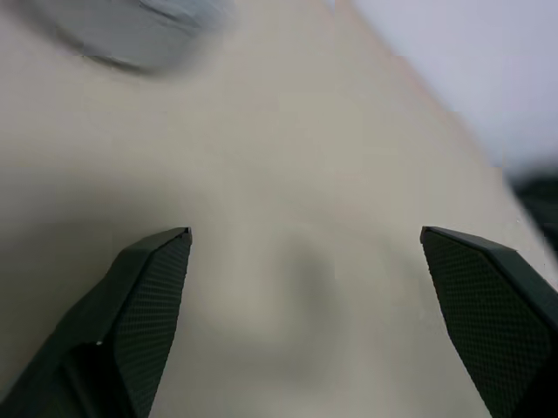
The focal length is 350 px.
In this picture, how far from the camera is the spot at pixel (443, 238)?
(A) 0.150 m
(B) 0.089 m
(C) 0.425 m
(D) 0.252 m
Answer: B
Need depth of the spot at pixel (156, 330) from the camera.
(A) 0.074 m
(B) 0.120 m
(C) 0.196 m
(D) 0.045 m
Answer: A
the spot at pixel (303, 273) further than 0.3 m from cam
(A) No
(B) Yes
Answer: A
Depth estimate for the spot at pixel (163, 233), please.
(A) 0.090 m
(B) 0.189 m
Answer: A
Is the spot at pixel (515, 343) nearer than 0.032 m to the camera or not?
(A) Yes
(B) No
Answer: B
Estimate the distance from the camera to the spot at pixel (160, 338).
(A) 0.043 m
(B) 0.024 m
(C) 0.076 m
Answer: C
